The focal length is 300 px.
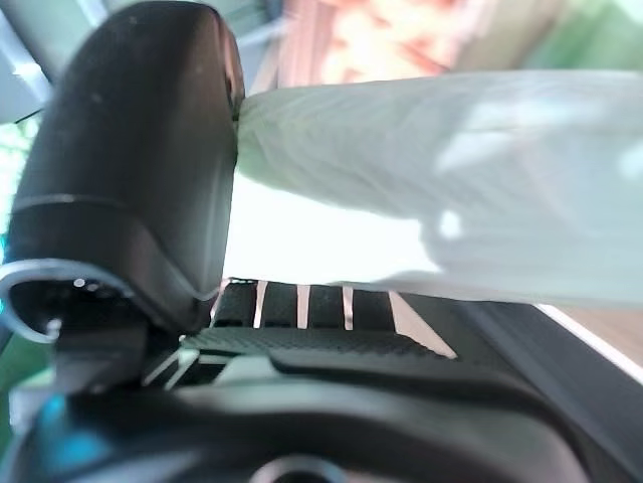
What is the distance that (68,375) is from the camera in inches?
1.94

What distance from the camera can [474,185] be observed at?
0.090m

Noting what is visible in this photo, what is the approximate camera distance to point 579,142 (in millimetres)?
85

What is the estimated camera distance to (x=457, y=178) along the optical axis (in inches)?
3.55

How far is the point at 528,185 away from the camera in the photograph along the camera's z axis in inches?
3.45

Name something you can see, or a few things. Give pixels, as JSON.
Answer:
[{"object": "pale cabbage", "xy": [452, 181]}]

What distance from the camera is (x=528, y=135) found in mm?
87
